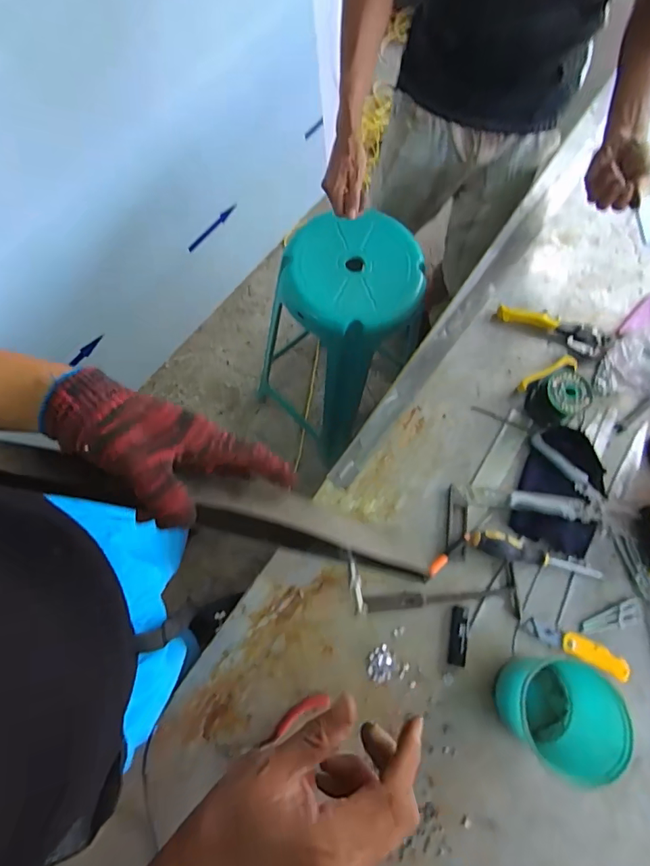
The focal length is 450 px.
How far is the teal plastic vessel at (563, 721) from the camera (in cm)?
56.7
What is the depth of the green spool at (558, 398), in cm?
71.7
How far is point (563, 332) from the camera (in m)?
0.759
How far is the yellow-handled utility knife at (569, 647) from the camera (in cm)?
62.5
